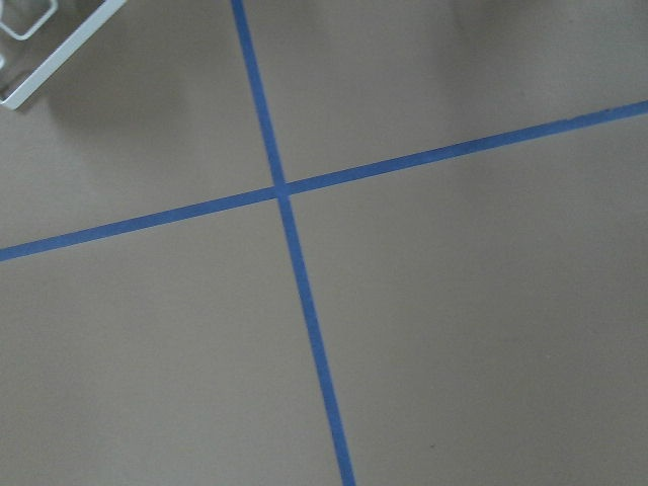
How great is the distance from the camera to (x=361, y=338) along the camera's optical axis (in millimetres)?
362

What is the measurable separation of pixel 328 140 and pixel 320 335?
0.505ft

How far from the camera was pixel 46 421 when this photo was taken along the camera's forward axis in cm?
36.8

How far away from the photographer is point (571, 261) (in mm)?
359

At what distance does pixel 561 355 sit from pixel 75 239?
38.9cm

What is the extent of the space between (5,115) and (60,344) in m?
0.20

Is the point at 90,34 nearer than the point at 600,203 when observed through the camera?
No

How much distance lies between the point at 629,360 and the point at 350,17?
34.3 cm

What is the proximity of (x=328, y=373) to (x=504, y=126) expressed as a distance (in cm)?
23.7

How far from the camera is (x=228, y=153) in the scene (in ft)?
1.24

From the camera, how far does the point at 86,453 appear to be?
365 millimetres

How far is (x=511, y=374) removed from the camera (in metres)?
0.35

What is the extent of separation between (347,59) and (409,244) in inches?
6.19

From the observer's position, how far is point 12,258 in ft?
1.24

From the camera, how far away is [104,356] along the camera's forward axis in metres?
0.37

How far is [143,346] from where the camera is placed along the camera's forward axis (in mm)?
369

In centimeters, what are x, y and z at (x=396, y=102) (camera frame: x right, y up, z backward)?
(5.7, 11.4, -37.5)

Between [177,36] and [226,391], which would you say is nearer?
[226,391]

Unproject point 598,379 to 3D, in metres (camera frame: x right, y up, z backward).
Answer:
(0.205, -0.100, -0.351)

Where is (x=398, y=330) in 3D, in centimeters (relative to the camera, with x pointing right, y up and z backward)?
(5.7, -6.5, -36.1)
